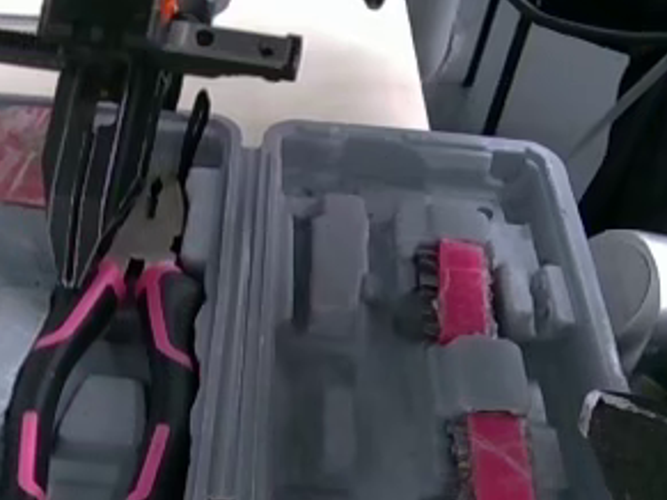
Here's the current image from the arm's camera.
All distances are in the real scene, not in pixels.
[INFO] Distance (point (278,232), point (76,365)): 8.7 cm.
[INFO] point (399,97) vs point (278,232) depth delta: 9.7 cm.
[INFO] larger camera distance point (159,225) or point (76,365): Point (159,225).
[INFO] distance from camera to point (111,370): 27.0 cm.
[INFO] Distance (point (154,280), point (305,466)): 8.0 cm.
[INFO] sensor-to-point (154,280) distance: 28.8 cm.
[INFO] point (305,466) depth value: 25.2 cm.
